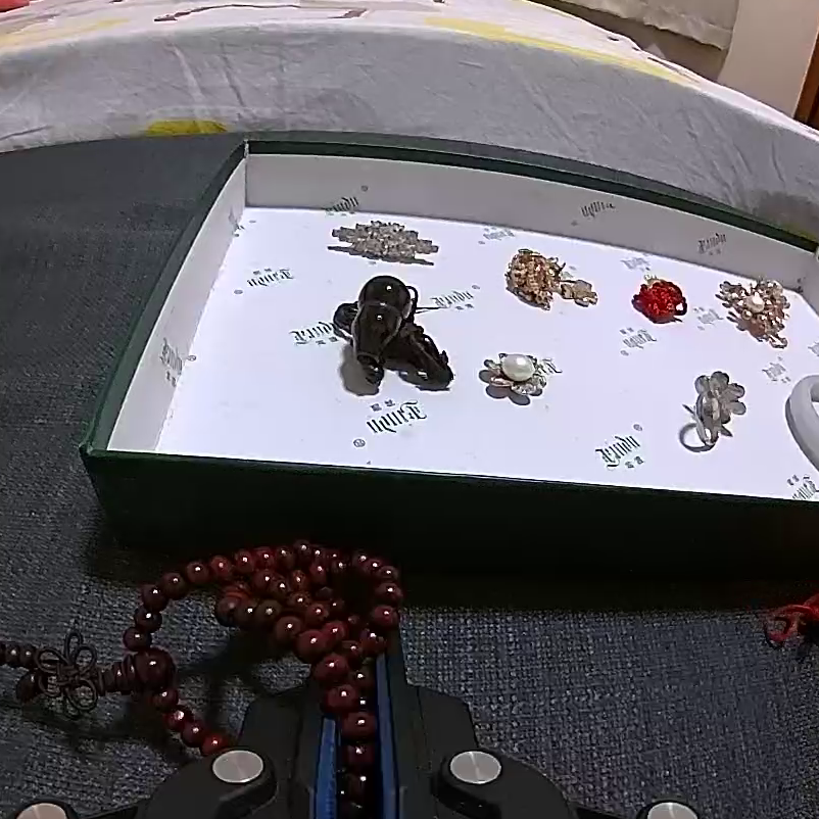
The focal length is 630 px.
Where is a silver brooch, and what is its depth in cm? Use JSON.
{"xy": [389, 242], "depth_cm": 25.4}
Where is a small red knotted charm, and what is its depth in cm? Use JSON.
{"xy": [662, 298], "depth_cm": 24.2}
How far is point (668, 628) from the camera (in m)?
0.15
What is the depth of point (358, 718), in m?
0.09
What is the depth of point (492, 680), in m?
0.14
